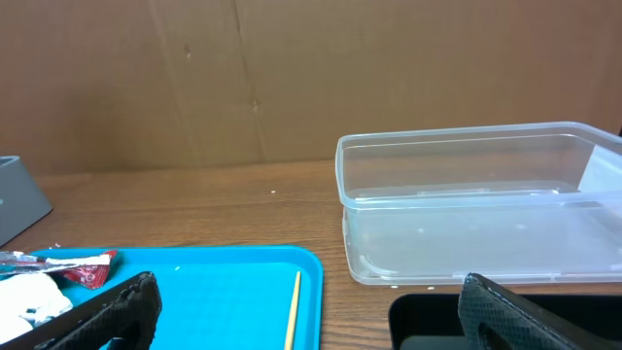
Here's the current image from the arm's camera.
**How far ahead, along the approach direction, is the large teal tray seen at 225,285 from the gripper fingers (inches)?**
7.7

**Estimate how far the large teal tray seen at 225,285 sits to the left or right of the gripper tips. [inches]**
3.7 to the left

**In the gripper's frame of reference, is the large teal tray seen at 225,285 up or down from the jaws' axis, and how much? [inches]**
7.4 down

